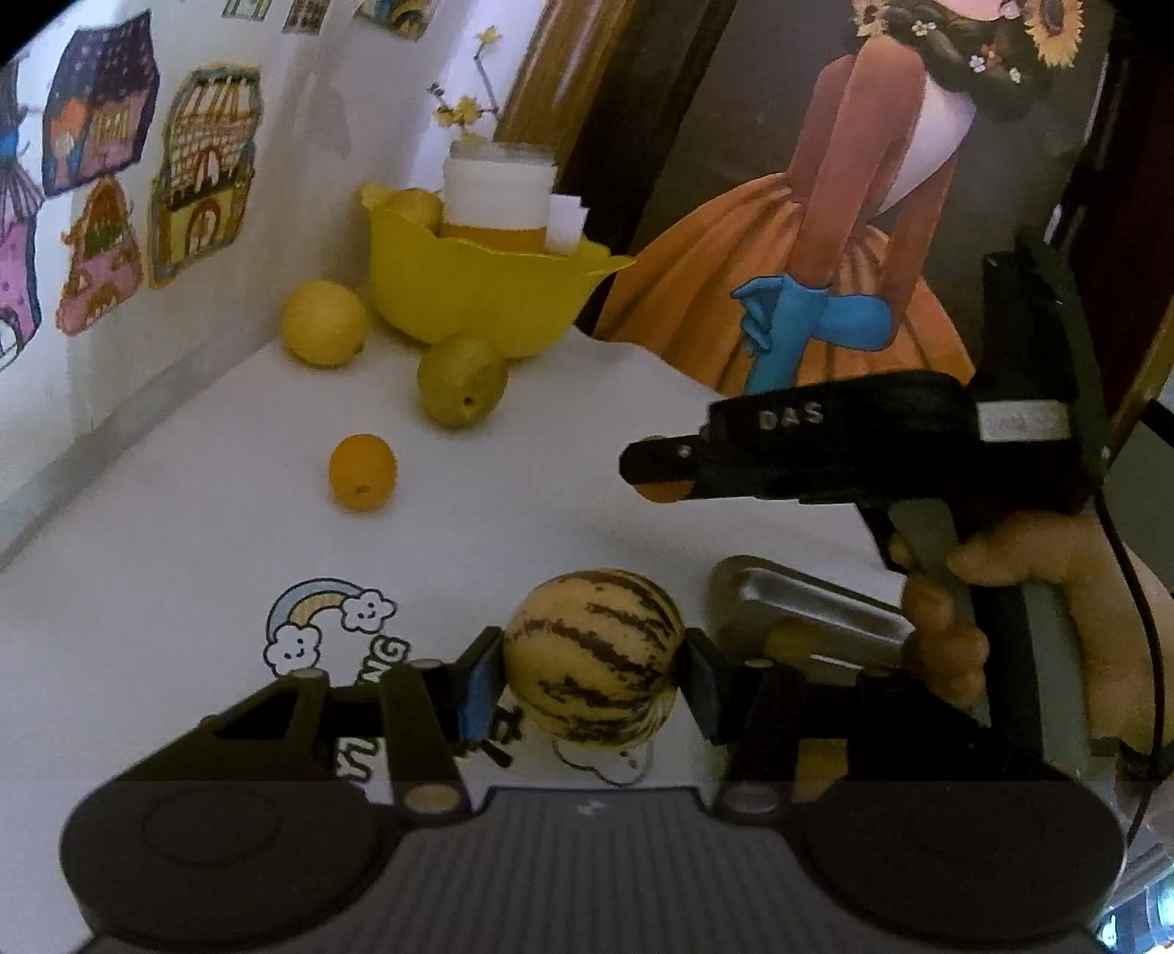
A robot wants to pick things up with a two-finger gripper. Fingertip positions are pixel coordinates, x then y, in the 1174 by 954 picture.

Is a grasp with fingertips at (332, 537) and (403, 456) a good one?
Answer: Yes

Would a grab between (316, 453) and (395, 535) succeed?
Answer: Yes

